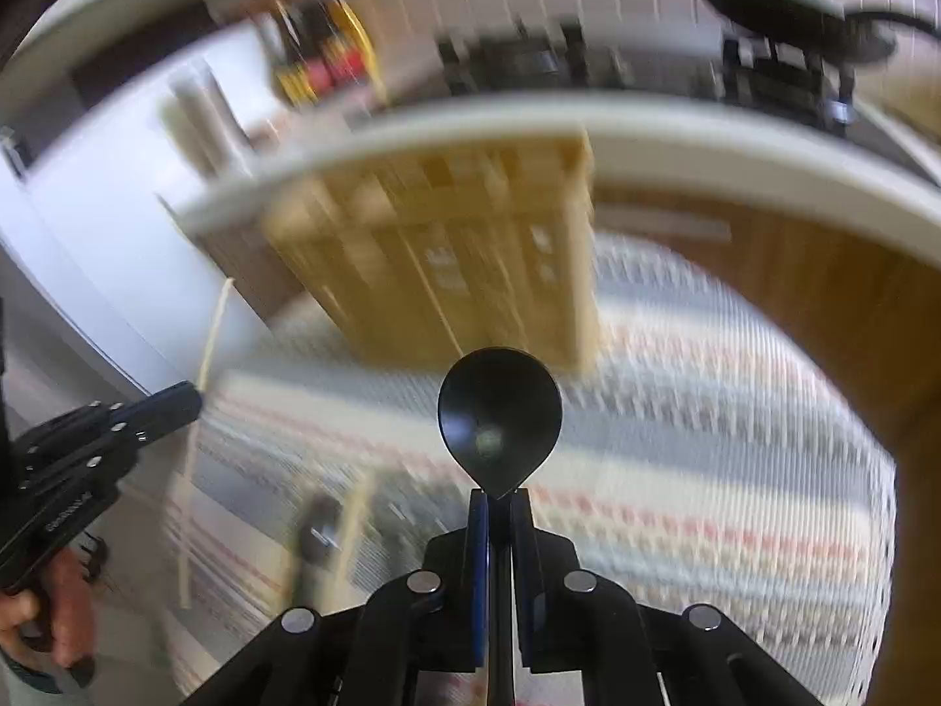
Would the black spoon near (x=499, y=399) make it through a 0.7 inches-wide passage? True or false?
false

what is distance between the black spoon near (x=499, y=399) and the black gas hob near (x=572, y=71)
19.6 inches

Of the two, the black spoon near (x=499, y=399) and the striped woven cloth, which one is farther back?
the striped woven cloth

